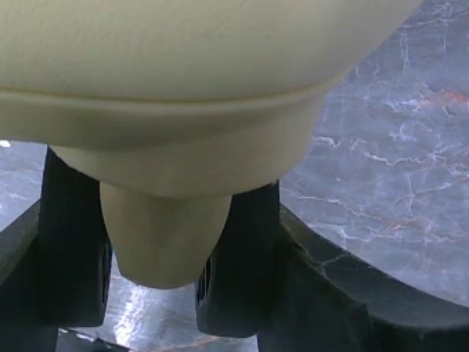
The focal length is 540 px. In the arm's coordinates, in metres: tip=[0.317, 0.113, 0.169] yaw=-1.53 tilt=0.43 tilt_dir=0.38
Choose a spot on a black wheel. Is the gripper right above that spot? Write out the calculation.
Black wheel: pixel (72, 247)
Going straight down, the gripper lands at: (202, 29)
Gap right in the picture ≈ -0.010 m
Gap up in the picture ≈ 0.013 m (measured parallel to the ground, though from here the point appears below the landing spot)
Picture right, in the arm's axes = (cos(yaw), sin(yaw)) = (cos(-1.53), sin(-1.53)) = (0.041, -0.999)
Picture up, in the arm's axes = (-sin(yaw), cos(yaw)) = (0.999, 0.041)
Move = gap right × picture right + gap up × picture up = -0.010 × (0.041, -0.999) + 0.013 × (0.999, 0.041) = (0.013, 0.011) m
New position = tip + move = (0.317, 0.113) + (0.013, 0.011) = (0.330, 0.124) m
Distance to move = √(0.013² + 0.011²) = 0.017 m
Lined up (within 0.02 m)? 0.017 < 0.02, so yes
